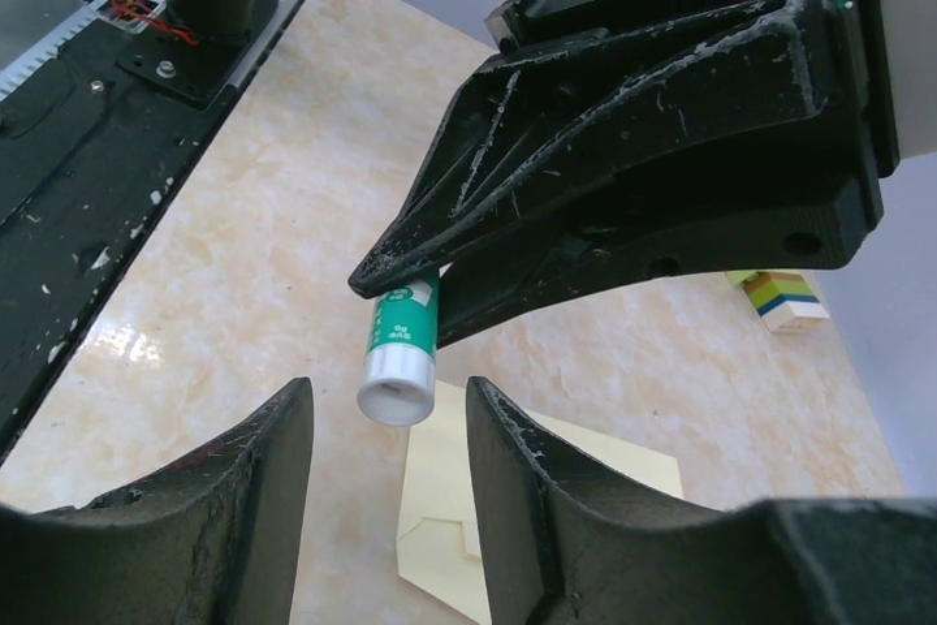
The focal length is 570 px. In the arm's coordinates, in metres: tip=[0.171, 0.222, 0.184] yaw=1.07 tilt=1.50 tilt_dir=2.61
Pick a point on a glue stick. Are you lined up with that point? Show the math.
Glue stick: at (398, 371)
Going straight down, the gripper lands at: (390, 393)
Offset right in the image ~ -0.003 m
Offset up in the image ~ -0.001 m
Image right, in the arm's axes = (cos(yaw), sin(yaw)) = (cos(1.07), sin(1.07)) = (0.480, 0.877)
Image up, in the arm's axes = (-sin(yaw), cos(yaw)) = (-0.877, 0.480)
Move = offset right * image right + offset up * image up = -0.003 * (0.480, 0.877) + (-0.001) * (-0.877, 0.480) = (-0.001, -0.003) m
Target = tip + move = (0.171, 0.222) + (-0.001, -0.003) = (0.170, 0.219) m
Length of the move = sqrt((-0.001)**2 + (-0.003)**2) = 0.003 m
Lined up (within 0.02 m)? 0.003 < 0.02, so yes
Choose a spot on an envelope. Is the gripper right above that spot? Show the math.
Envelope: at (437, 521)
Going straight down, the gripper lands at: (390, 393)
Offset right in the image ~ 0.107 m
Offset up in the image ~ 0.024 m (measured in the arm's xy plane; from this camera angle, the point appears below the landing spot)
Image right, in the arm's axes = (cos(yaw), sin(yaw)) = (cos(1.07), sin(1.07)) = (0.480, 0.877)
Image up, in the arm's axes = (-sin(yaw), cos(yaw)) = (-0.877, 0.480)
Move = offset right * image right + offset up * image up = 0.107 * (0.480, 0.877) + 0.024 * (-0.877, 0.480) = (0.030, 0.105) m
Target = tip + move = (0.171, 0.222) + (0.030, 0.105) = (0.201, 0.327) m
Length of the move = sqrt(0.030**2 + 0.105**2) = 0.109 m
Lined up (within 0.02 m)? 0.109 >= 0.02, so no
